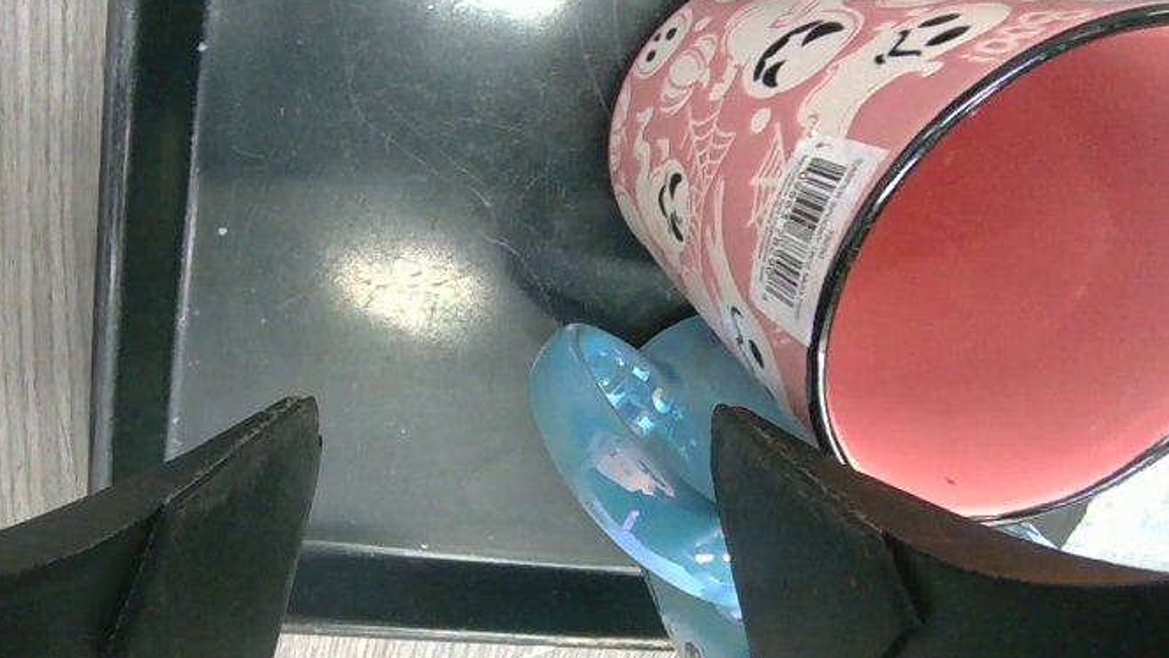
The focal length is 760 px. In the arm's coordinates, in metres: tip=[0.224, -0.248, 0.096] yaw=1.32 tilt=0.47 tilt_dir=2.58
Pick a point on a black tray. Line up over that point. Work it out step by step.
Black tray: pixel (372, 44)
Going straight down, the gripper lands at: (472, 271)
Gap right in the picture ≈ -0.023 m
Gap up in the picture ≈ 0.063 m
Picture right, in the arm's axes = (cos(yaw), sin(yaw)) = (cos(1.32), sin(1.32)) = (0.248, 0.969)
Picture up, in the arm's axes = (-sin(yaw), cos(yaw)) = (-0.969, 0.248)
Move = gap right · picture right + gap up · picture up = -0.023 · (0.248, 0.969) + 0.063 · (-0.969, 0.248) = (-0.067, -0.007) m
Goal = tip + move = (0.224, -0.248) + (-0.067, -0.007) = (0.157, -0.255) m
Distance to move = √((-0.067)² + (-0.007)²) = 0.067 m
Already lined up (within 0.02 m)? 0.067 ≥ 0.02, so no
